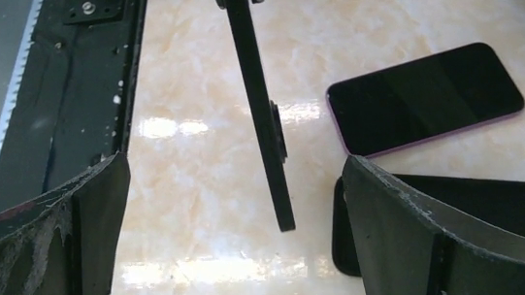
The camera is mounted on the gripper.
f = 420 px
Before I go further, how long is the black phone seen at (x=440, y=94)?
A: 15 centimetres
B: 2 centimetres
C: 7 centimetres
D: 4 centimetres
A

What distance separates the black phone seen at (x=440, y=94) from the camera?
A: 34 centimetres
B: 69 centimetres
A

